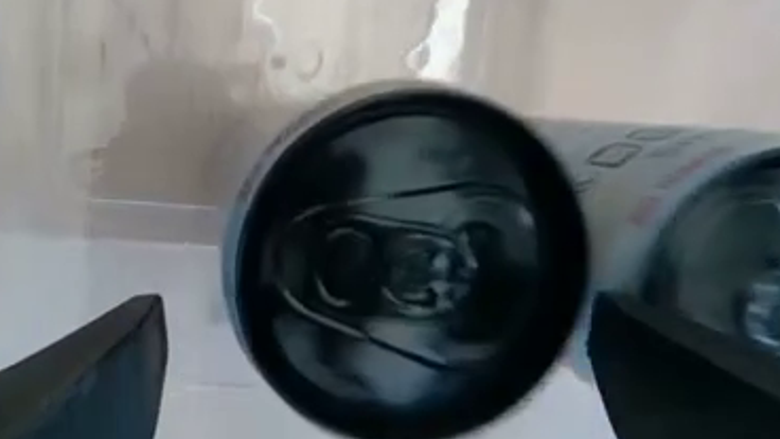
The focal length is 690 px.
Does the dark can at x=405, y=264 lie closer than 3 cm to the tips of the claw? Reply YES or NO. YES
